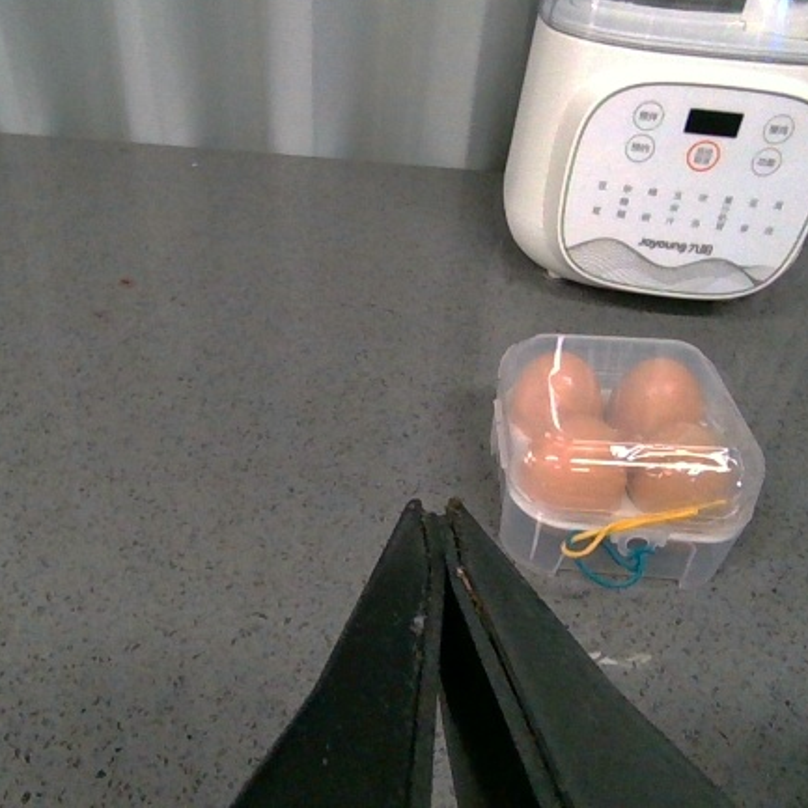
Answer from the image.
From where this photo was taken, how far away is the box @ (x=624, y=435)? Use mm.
I'd estimate 313 mm.
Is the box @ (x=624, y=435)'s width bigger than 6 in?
No.
